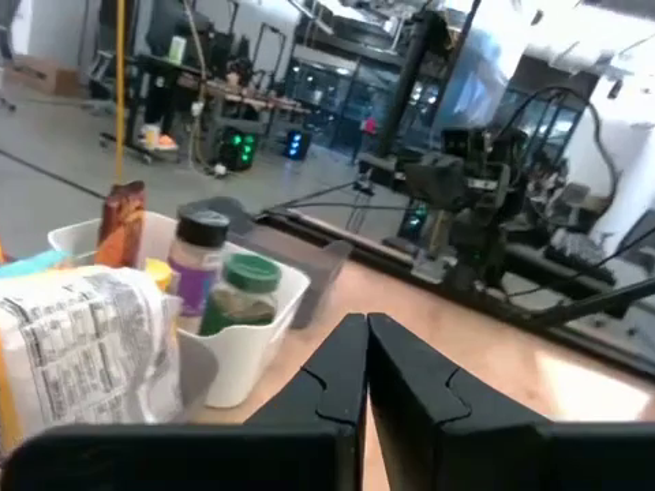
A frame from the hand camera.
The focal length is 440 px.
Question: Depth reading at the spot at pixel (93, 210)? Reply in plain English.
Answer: Depth: 285 centimeters.

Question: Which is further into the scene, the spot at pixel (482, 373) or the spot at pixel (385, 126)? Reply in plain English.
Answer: The farther one is the spot at pixel (385, 126).

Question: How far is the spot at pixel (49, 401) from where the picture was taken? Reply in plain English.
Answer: 15 centimeters from the camera.

